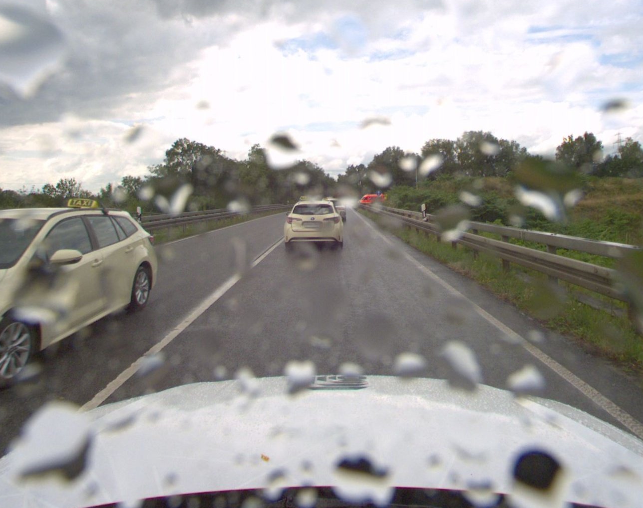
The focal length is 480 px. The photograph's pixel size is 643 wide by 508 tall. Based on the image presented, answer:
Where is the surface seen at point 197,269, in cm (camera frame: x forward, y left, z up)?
(1050, 268, -32)

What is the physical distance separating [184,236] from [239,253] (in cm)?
701

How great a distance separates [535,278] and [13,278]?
325 inches

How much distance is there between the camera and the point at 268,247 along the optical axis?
15046mm

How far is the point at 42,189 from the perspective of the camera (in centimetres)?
7170

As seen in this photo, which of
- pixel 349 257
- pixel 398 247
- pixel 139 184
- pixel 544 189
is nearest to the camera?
pixel 349 257

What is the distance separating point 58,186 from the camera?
71.0m

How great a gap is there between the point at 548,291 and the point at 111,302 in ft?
19.5

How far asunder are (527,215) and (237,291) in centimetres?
3996

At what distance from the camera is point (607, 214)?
59646 mm

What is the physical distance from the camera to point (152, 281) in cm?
717

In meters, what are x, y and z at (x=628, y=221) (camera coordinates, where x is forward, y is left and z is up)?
(55.16, -34.96, 3.73)

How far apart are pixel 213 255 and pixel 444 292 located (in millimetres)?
6963

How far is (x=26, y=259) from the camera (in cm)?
495

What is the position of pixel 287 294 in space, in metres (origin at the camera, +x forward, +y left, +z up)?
(7.63, 0.53, -0.61)

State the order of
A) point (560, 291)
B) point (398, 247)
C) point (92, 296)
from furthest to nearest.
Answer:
point (398, 247) > point (560, 291) > point (92, 296)

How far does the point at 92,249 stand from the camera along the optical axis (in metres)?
5.41

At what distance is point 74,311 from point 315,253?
8804 millimetres

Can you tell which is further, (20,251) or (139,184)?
(139,184)

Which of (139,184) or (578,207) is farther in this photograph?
(139,184)

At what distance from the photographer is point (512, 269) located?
30.6ft

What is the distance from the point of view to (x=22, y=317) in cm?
442
